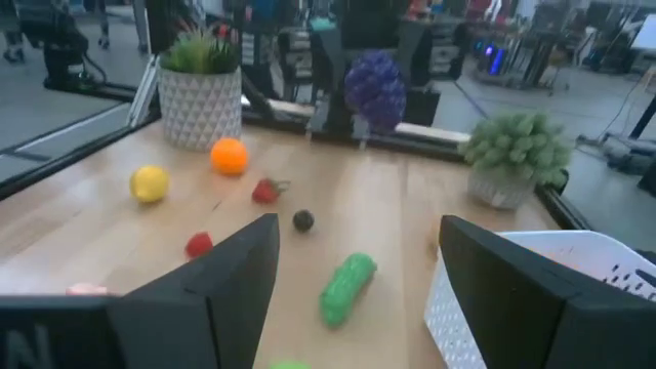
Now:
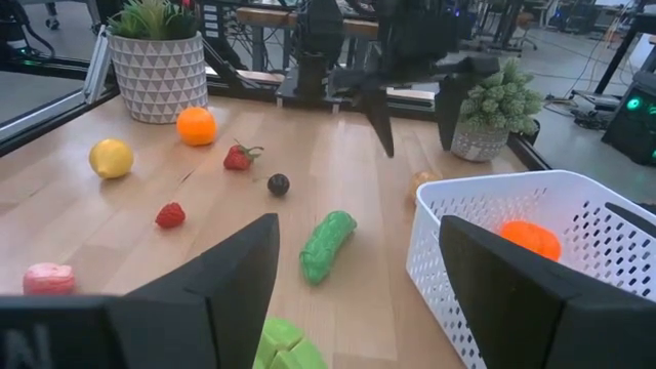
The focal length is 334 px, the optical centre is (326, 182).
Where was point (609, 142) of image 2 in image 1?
[646, 190]
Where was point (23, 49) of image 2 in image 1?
[79, 74]
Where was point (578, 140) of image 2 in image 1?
[612, 184]
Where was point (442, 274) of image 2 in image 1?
[459, 329]
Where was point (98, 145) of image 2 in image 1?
[139, 171]
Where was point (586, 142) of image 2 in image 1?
[621, 187]
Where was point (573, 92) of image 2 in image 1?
[607, 134]
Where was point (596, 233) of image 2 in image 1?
hidden
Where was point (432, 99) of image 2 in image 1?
[458, 141]
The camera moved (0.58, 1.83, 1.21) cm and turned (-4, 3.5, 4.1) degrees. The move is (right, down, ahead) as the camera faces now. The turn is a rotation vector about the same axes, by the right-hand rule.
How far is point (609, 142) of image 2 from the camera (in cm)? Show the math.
In image 1: (646, 190)
Lens distortion: small
Without the rotation = (646, 190) rotated by (4, -3.5, -4.1) degrees = (609, 146)
Parallax in y = 146 - 142 = 4 px, too small to triangulate
Estimated depth ~ 288.2 cm
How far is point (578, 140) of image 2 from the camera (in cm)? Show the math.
In image 1: (612, 184)
Lens distortion: small
Without the rotation = (612, 184) rotated by (4, -3.5, -4.1) degrees = (578, 142)
Parallax in y = 142 - 140 = 2 px, too small to triangulate
Estimated depth ~ 287.0 cm
